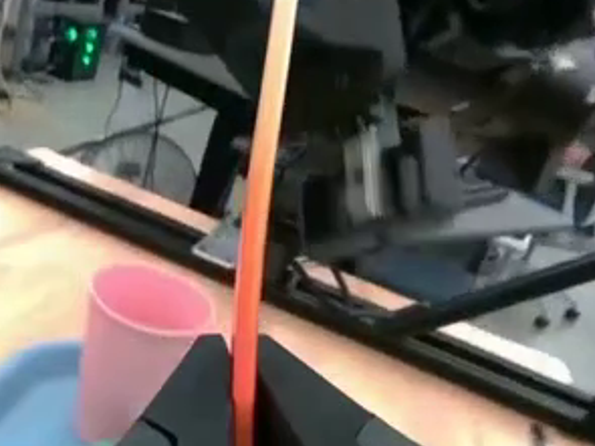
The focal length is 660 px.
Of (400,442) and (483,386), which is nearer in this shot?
(400,442)

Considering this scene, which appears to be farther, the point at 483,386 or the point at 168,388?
the point at 483,386

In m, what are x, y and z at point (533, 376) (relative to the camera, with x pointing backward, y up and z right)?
(-0.733, -0.160, 0.240)

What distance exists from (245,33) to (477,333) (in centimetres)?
66.9

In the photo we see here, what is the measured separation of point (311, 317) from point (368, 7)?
0.522 m

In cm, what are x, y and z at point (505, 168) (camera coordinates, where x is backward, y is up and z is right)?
(-32.2, 2.4, 9.2)

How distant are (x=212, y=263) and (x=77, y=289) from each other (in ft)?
0.542

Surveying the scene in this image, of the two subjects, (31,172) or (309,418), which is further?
(31,172)

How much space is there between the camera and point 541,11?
22.6 cm

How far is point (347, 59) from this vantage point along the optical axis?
0.207m

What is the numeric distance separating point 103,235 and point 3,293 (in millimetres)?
196

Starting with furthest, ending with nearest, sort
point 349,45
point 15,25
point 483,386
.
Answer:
1. point 15,25
2. point 483,386
3. point 349,45

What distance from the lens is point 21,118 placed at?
3.749 m

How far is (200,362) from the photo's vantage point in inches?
3.64

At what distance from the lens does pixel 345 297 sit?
74.2 centimetres

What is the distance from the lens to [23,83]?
14.642ft

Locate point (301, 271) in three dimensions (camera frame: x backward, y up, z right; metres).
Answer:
(-0.735, -0.054, 0.002)

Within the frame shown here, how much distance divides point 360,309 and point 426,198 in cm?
52.9

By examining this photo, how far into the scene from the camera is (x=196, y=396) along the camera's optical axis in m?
0.079

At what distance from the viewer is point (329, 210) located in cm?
22.2

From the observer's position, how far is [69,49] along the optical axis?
4.958 meters

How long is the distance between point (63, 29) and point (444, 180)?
17.121 feet

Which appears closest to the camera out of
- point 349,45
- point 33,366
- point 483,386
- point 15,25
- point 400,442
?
point 400,442
